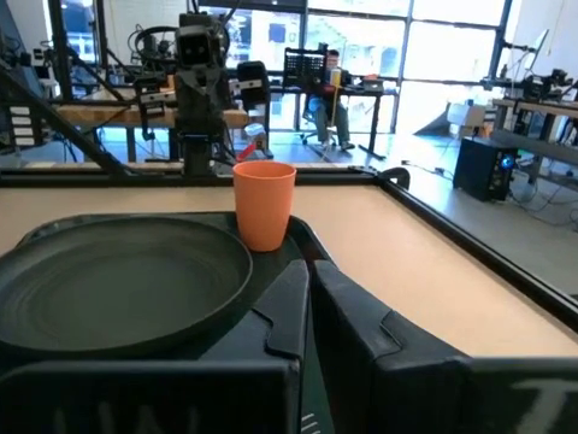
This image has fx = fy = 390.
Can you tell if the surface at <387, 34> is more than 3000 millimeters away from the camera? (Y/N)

Y

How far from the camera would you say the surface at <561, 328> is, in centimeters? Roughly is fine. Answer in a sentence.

Measured from the camera, the surface at <561, 328> is 42 centimeters away.

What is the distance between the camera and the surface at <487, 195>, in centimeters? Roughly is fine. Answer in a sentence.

The distance between the lens and the surface at <487, 195> is 344 centimeters.

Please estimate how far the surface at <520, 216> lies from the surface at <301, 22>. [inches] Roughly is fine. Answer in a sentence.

In the real scene, the surface at <520, 216> and the surface at <301, 22> are separated by 112 inches, point to point.

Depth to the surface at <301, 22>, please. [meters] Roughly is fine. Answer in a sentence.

Measured from the camera, the surface at <301, 22> is 4.12 meters away.

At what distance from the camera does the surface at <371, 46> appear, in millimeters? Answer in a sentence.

The surface at <371, 46> has a depth from the camera of 4446 millimeters.

